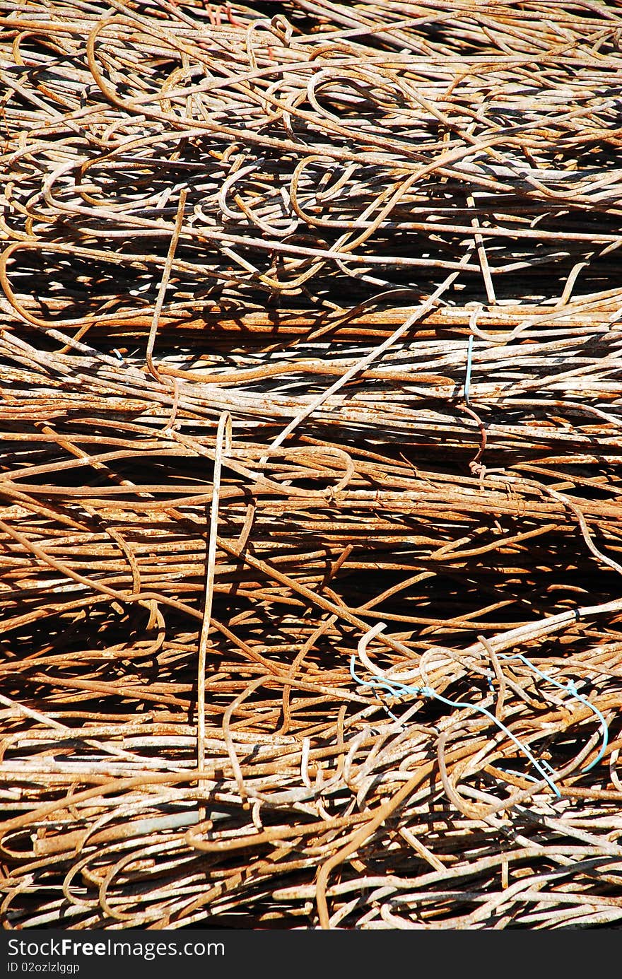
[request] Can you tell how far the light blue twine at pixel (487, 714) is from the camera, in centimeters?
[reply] 78.7 centimeters from the camera.
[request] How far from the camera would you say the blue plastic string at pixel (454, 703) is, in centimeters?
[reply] Estimated at 78.2 centimeters.
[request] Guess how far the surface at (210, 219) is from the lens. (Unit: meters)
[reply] Close to 0.836 meters.
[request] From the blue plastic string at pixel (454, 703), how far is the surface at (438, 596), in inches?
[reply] About 6.0 inches.
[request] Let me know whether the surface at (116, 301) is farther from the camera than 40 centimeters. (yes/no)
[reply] Yes
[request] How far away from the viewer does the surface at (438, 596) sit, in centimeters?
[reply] The depth is 90.9 centimeters.
